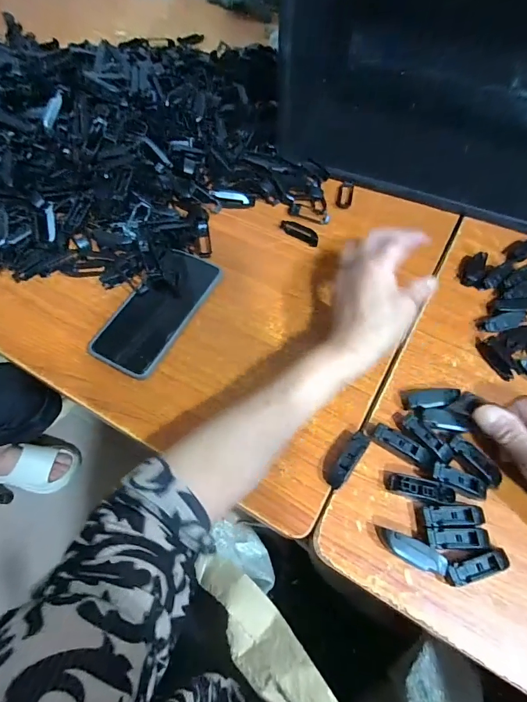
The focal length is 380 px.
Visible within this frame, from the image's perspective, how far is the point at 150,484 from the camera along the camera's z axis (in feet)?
0.900

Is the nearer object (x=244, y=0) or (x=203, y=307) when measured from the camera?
(x=203, y=307)

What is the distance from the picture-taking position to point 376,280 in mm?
335

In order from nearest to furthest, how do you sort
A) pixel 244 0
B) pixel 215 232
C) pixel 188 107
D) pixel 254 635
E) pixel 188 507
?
1. pixel 188 507
2. pixel 254 635
3. pixel 215 232
4. pixel 188 107
5. pixel 244 0

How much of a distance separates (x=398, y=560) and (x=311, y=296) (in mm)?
280

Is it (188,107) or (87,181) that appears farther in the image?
(188,107)

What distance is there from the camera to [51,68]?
1.591ft

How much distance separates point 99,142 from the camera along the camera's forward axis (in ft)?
1.517

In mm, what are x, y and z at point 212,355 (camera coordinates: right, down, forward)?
(-56, 5, 409)

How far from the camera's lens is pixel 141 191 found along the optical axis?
1.533 feet

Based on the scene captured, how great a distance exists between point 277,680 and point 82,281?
0.451 metres

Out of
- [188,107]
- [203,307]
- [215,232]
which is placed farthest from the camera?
[188,107]

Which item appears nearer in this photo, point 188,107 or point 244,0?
point 188,107

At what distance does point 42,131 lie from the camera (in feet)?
1.552

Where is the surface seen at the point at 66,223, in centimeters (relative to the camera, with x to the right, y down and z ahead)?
(-24.9, -16.1, 47.5)

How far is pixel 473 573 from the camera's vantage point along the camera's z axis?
0.992 feet

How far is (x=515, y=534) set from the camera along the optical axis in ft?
1.087

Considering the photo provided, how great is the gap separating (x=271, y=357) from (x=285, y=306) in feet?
0.233

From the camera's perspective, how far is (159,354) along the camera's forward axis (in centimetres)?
40.4

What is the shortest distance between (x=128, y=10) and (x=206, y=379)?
2.998 ft

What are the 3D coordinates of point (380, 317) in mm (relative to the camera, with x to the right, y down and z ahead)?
(101, -29, 325)

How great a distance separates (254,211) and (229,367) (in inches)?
9.49

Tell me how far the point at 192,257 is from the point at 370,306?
229 millimetres
